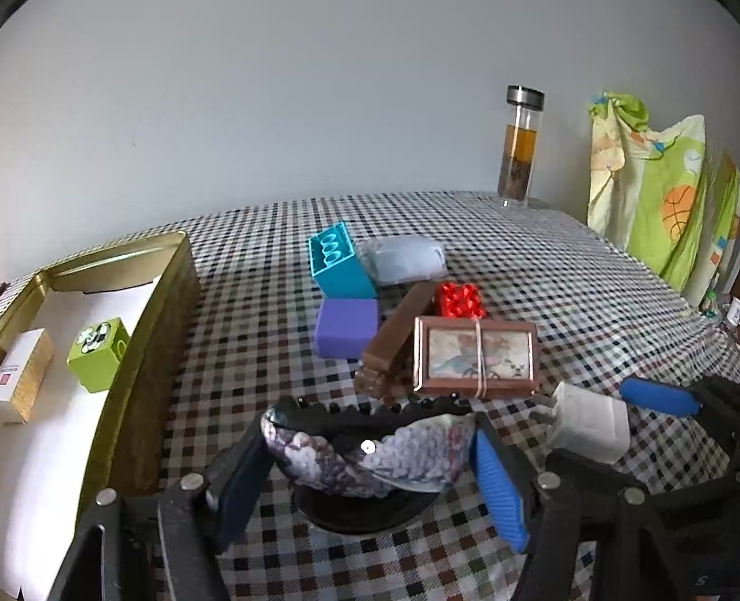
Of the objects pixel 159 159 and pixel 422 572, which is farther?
pixel 159 159

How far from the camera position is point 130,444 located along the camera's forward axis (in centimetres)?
9.9

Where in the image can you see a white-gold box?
(18, 374)

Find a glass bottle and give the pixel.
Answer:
[521,144]

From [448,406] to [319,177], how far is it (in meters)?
0.430

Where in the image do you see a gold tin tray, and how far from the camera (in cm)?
[167,301], 17.3 cm

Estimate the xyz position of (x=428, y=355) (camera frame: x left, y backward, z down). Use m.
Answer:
(-0.030, -0.161, 0.028)

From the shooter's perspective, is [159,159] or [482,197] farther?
[482,197]

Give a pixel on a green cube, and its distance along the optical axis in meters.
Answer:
(98, 353), 0.135 meters

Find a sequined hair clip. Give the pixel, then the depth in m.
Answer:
(364,456), 0.087 m

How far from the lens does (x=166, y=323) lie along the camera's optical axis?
0.548 ft

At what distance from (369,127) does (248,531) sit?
0.489m

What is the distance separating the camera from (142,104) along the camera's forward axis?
0.301 meters

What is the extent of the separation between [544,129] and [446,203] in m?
0.296

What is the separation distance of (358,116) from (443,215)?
0.638 ft

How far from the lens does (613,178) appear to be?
49.1 cm

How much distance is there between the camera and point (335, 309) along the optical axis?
200 mm

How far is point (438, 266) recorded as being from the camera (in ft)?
0.735

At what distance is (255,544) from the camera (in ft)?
0.318

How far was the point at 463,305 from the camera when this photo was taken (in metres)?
0.208

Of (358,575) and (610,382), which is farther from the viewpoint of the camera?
(610,382)

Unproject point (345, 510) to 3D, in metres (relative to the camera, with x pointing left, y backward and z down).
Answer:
(0.008, -0.086, 0.066)
